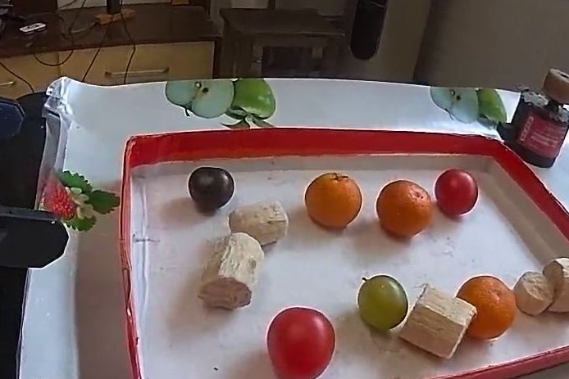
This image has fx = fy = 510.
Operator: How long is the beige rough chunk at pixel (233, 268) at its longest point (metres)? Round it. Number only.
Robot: 0.04
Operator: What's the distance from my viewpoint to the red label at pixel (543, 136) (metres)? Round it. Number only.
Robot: 0.40
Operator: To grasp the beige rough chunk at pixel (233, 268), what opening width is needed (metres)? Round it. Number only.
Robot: 0.03
